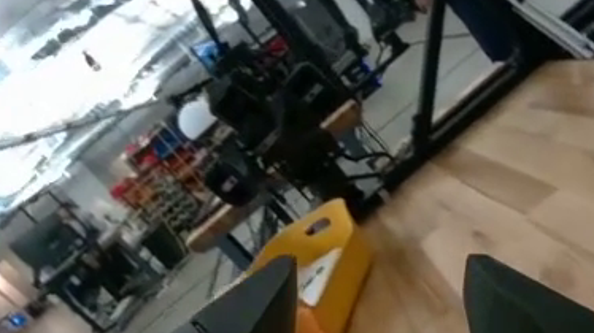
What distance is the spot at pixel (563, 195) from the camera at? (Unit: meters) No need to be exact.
Around 0.4 m.
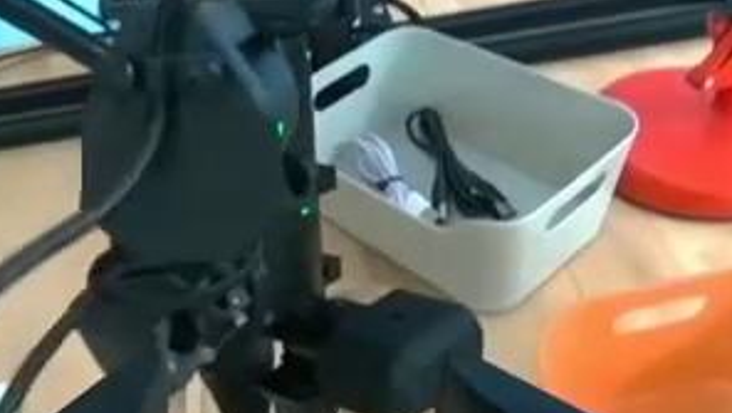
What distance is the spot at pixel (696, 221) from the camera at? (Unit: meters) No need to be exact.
Around 0.6 m.
